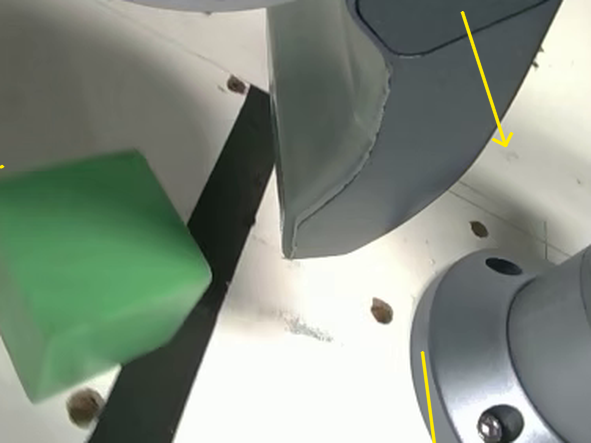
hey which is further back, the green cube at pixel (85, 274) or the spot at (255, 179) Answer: The spot at (255, 179)
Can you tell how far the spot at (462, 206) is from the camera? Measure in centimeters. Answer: 26.0cm
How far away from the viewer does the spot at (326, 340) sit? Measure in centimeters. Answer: 19.6cm
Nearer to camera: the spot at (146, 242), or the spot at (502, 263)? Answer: The spot at (146, 242)
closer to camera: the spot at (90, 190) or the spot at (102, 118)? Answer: The spot at (90, 190)
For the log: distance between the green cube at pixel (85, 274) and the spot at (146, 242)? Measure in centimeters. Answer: 1.6cm
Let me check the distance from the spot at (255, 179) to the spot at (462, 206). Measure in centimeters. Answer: 9.5cm
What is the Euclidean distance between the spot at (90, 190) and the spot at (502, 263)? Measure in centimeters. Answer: 15.2cm
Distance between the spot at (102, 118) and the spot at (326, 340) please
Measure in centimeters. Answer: 10.4cm
